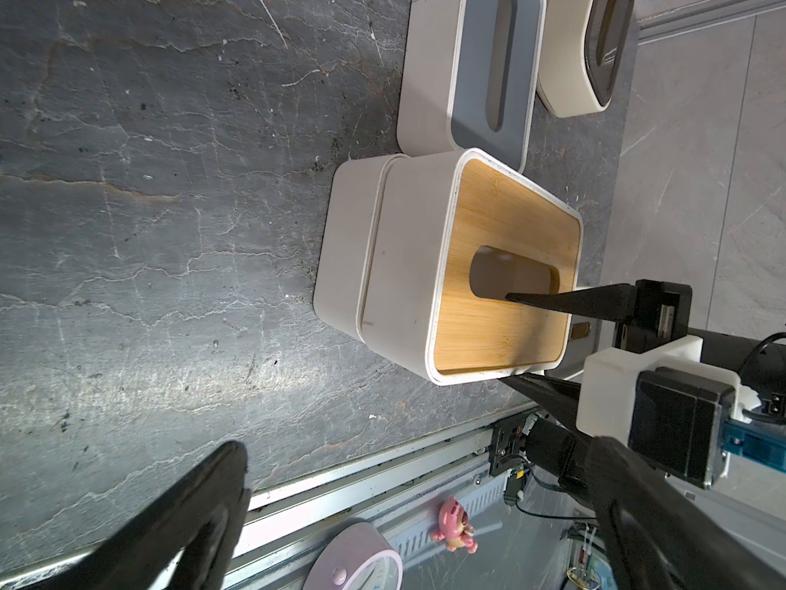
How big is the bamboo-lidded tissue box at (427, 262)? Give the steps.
True size ≈ 20.9 cm
Opposite edges: (322, 247), (575, 283)
Apparent size = sqrt((575 - 322)^2 + (283 - 247)^2) = 256 px
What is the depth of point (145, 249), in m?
0.191
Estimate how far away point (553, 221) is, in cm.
27.1
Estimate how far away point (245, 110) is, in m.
0.217
